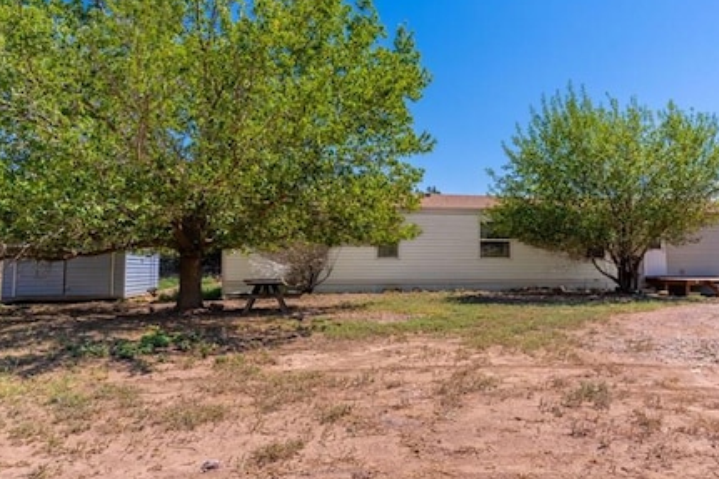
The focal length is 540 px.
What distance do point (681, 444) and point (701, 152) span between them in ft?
40.4

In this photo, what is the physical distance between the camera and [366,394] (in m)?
5.00

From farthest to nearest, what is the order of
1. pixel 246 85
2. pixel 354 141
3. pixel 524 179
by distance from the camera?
pixel 524 179 > pixel 354 141 > pixel 246 85

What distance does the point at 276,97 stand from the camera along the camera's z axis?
8.09 meters

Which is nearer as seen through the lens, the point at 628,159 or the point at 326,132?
the point at 326,132

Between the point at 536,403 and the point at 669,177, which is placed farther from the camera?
the point at 669,177

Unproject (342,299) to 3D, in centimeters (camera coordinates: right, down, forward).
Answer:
(-38, 155, 1424)

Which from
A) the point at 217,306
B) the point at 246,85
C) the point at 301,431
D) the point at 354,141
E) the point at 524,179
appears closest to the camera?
the point at 301,431

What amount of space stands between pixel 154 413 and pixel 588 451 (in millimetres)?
3379

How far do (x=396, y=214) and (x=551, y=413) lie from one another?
305 inches

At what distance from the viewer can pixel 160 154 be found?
8258 millimetres

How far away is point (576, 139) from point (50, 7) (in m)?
11.4

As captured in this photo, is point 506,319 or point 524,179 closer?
point 506,319

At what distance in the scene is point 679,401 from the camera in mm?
4421

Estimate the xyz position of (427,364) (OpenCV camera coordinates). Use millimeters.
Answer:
(801, 1426, 6179)

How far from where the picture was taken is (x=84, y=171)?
24.7 feet

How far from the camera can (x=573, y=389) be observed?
16.0 feet

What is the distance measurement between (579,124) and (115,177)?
35.7ft

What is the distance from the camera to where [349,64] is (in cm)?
921

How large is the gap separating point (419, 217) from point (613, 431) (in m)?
13.1

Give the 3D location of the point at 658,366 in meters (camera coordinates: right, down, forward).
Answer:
(3.35, 1.42, 5.77)

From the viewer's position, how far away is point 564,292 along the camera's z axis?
51.9 feet

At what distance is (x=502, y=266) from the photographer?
1709cm
